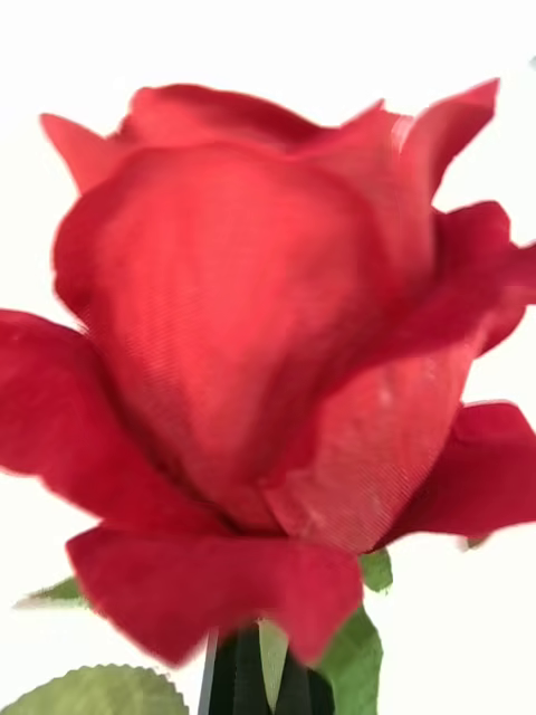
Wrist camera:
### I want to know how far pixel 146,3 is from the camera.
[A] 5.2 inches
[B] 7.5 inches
A

